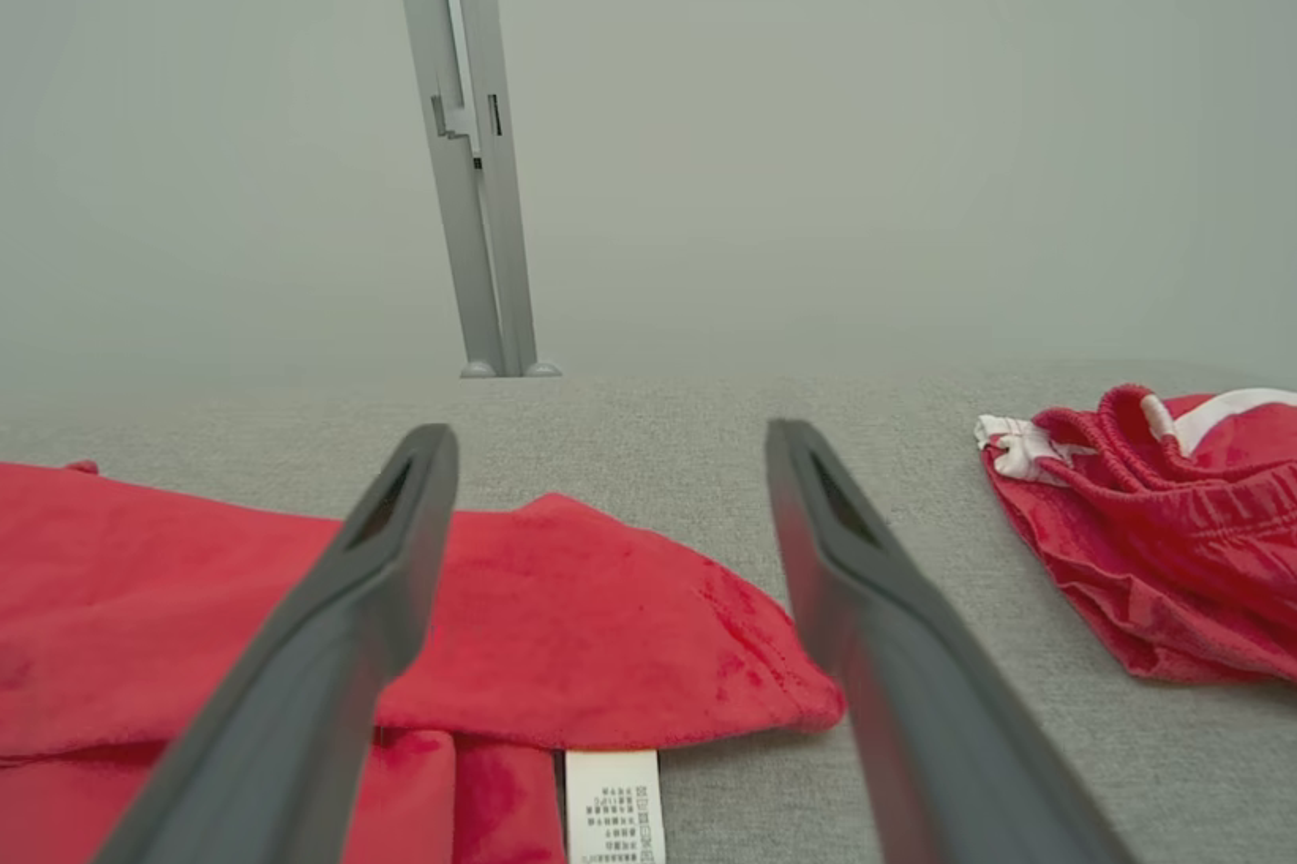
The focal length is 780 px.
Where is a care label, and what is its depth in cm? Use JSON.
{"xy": [615, 777], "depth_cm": 21.5}
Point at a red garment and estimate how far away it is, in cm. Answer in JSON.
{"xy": [1253, 556], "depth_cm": 23.1}
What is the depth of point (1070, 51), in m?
0.631
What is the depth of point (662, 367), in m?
0.789
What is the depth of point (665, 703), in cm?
22.4
